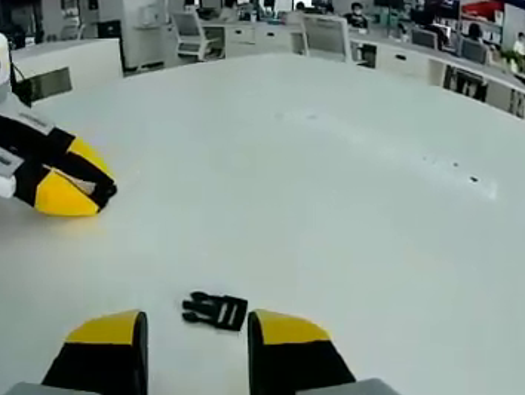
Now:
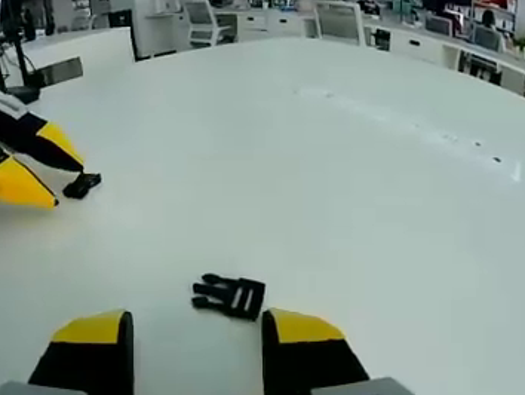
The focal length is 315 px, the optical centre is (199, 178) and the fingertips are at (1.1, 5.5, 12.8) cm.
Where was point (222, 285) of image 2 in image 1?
[209, 301]
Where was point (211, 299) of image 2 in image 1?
[199, 314]
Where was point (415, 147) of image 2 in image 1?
[399, 169]
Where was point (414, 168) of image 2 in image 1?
[394, 191]
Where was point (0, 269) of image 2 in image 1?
[11, 277]
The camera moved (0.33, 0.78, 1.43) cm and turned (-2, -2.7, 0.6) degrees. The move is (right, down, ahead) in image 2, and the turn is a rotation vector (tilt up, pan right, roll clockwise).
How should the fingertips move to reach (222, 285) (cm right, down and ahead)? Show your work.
In image 1: (209, 301)
Lens distortion: small
Without the rotation = (209, 301) rotated by (2, 2.7, -0.6) degrees = (225, 289)
Shift in y = 289 - 285 = 4 px, too small to triangulate
Estimated depth ≈ 14.4 cm
Right of the camera ≈ 1.1 cm
Down from the camera ≈ 5.1 cm
From the fingertips = (right, down, depth) - fingertips = (1.1, 5.1, 14.4) - (1.1, 5.5, 12.8) = (0.0, -0.4, 1.6) cm
Between the fingers? no
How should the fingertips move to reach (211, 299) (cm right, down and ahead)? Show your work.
In image 1: (199, 314)
Lens distortion: small
Without the rotation = (199, 314) rotated by (2, 2.7, -0.6) degrees = (215, 301)
Shift in x = 215 - 211 = 4 px, too small to triangulate
Estimated depth ≈ 13.8 cm
Right of the camera ≈ 0.5 cm
Down from the camera ≈ 5.6 cm
From the fingertips = (right, down, depth) - fingertips = (0.5, 5.6, 13.8) - (1.1, 5.5, 12.8) = (-0.6, 0.1, 1.0) cm
Between the fingers? maybe
